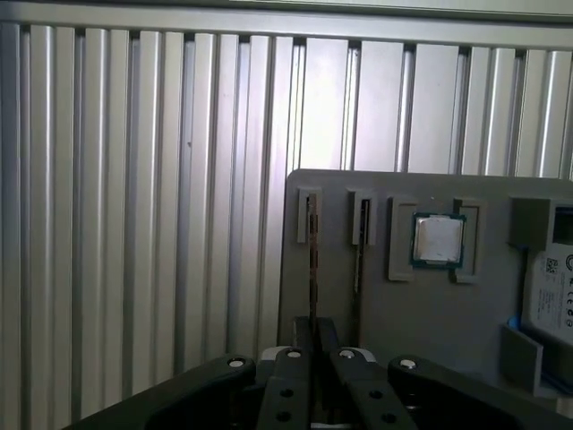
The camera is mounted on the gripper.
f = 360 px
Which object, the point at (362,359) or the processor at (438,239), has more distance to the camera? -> The processor at (438,239)
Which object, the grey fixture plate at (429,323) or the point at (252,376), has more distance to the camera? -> The grey fixture plate at (429,323)
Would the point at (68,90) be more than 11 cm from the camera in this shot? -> Yep
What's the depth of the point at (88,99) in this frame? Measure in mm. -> About 259 mm
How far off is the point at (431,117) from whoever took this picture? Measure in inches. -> About 10.0 in
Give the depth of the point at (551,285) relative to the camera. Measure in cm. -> About 22.2 cm
